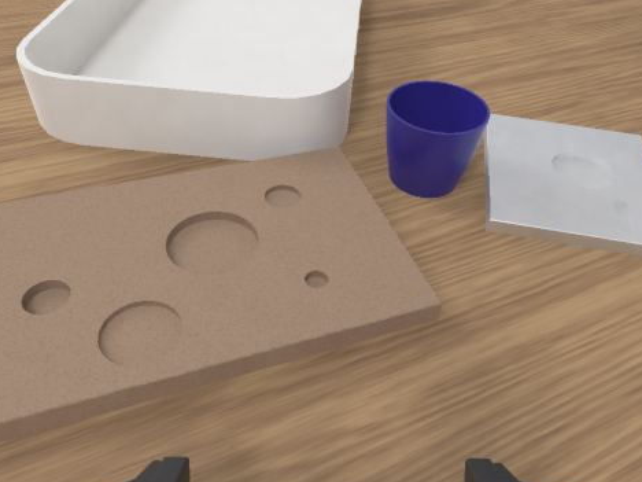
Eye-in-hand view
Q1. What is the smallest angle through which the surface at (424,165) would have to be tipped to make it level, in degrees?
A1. 81 deg.

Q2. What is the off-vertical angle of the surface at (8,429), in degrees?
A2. 1 deg.

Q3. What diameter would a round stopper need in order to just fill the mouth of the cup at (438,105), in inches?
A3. 2 inches.

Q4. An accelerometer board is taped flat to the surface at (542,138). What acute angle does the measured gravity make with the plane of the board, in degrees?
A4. 90 deg.

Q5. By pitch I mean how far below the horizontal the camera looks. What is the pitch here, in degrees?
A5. 44 deg.

